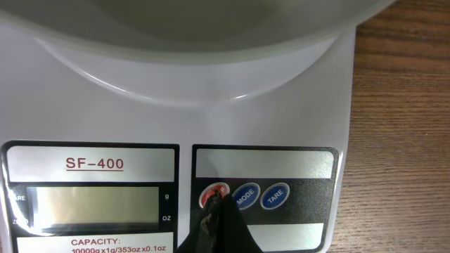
If you covered the left half of this photo with your hand, would most of the display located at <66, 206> still be visible? Answer in JSON.
=> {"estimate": "no"}
Which arrow key, left or right, moves a cursor on this image from the display toward the blue TARE button located at <275, 195>? Answer in JSON.
=> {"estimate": "right"}
Suppose the left side of the image were blacked out. Would the part of the scale located at <119, 155> be hidden? Answer in JSON.
=> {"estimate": "yes"}
